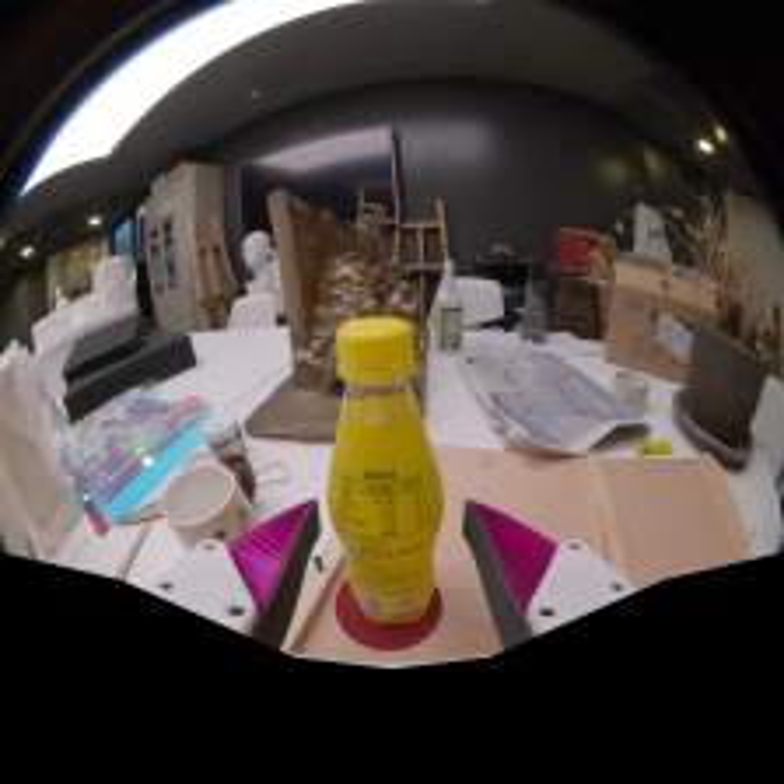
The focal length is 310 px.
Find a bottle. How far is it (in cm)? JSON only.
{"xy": [386, 498], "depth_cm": 12.7}
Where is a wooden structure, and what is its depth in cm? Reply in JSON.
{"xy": [421, 267], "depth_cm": 218.0}
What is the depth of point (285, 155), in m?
1.94
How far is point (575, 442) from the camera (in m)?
0.38
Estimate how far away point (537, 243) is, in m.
1.95
